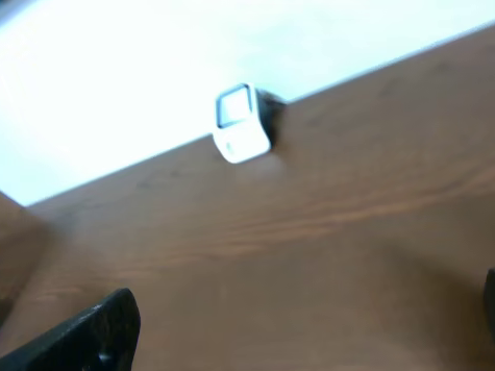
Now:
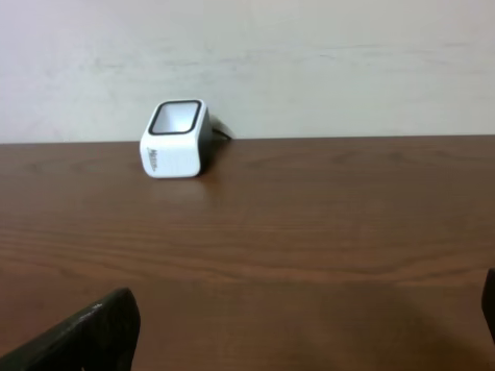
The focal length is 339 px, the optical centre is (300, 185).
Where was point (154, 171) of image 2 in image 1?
[234, 158]
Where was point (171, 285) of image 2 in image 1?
[284, 244]
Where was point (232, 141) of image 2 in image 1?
[287, 106]
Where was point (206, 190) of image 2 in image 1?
[281, 159]
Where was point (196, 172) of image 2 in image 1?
[268, 148]
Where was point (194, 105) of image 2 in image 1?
[244, 90]
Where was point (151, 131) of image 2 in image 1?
[219, 125]
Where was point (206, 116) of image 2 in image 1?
[257, 94]
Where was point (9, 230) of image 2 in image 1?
[155, 237]
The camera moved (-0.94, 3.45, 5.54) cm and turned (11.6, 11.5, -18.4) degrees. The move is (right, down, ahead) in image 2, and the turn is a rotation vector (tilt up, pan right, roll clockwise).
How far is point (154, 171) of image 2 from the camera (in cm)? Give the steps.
In image 1: (234, 158)
Lens distortion: small
With the camera's turn undone = (234, 158) rotated by (-11.6, -11.5, 18.4) degrees = (162, 194)
Shift in y = 194 − 171 = 23 px
Pixels from centre = 194 − 185 = 9 px
Depth = (focal length × move down − pixels from centre × move ahead) / shift = (339 × 3.45 − 9 × 5.54) / 23 = (1169.55 − 49.86) / 23 = 1119.69 / 23 = 48.7 cm
